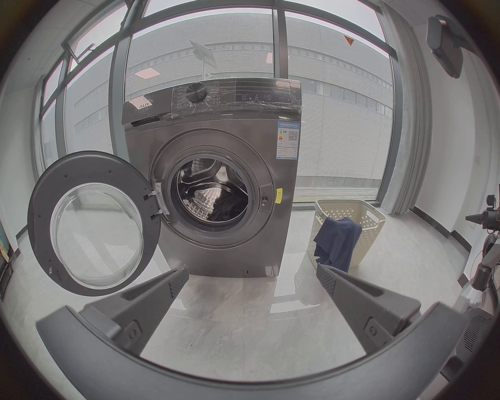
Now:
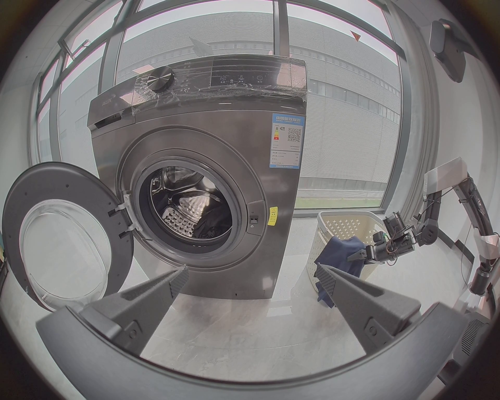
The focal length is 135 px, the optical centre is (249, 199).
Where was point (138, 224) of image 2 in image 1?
[166, 208]
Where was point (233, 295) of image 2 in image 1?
[244, 273]
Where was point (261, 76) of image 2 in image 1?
[270, 95]
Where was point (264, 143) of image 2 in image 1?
[272, 142]
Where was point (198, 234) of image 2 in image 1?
[215, 219]
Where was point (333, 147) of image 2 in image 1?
[329, 145]
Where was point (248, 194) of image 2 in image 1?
[260, 179]
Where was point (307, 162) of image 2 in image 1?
[307, 161]
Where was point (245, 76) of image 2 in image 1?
[259, 95]
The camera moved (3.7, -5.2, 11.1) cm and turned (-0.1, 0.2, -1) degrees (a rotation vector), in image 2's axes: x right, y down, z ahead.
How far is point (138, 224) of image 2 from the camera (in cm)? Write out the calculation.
Same point in image 1: (166, 208)
Lens distortion: too large to triangulate
Depth ≈ 35.8 cm
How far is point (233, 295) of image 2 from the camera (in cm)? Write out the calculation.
Same point in image 1: (244, 273)
Lens distortion: too large to triangulate
Depth ≈ 51.1 cm
